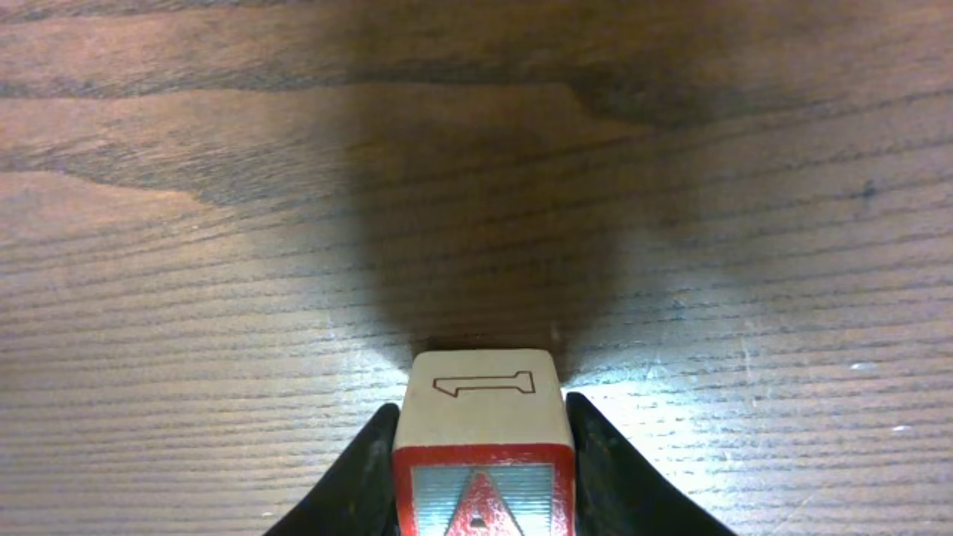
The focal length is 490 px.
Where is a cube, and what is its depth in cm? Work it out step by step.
Position in the image: (484, 456)
Endpoints: (395, 442), (572, 442)
Size in pixels = 572 - 395 = 177 px
Physical size ≈ 2.9 cm
Depth = focal length × physical size / size in pixels = 490 × 2.9 / 177 = 8.0 cm
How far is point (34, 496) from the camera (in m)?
0.139
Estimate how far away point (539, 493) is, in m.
0.079
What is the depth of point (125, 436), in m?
0.127
